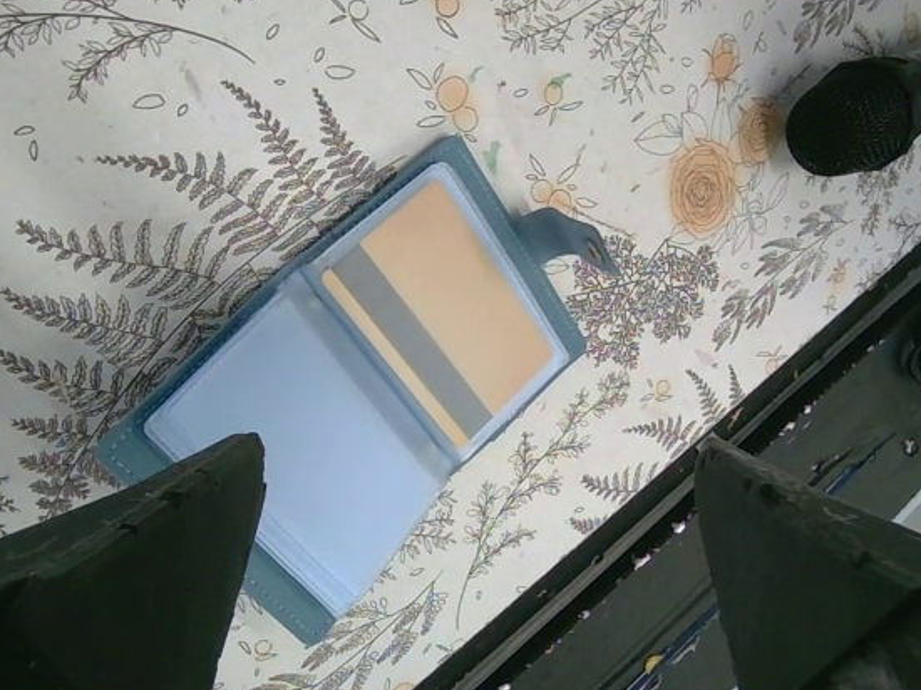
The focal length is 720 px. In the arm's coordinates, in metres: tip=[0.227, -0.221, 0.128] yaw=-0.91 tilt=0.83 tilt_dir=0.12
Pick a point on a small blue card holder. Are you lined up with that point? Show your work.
Small blue card holder: pixel (536, 236)
Where the gripper would land if it went straight down: (325, 367)
Gap right in the image ≈ 0.085 m
Gap up in the image ≈ 0.042 m
Image right, in the arm's axes = (cos(yaw), sin(yaw)) = (cos(-0.91), sin(-0.91)) = (0.614, -0.790)
Image up, in the arm's axes = (-sin(yaw), cos(yaw)) = (0.790, 0.614)
Move = gap right · image right + gap up · image up = 0.085 · (0.614, -0.790) + 0.042 · (0.790, 0.614) = (0.085, -0.041) m
New position = tip + move = (0.227, -0.221) + (0.085, -0.041) = (0.312, -0.262) m
Distance to move = √(0.085² + (-0.041)²) = 0.094 m
Lined up (within 0.02 m)? 0.094 ≥ 0.02, so no
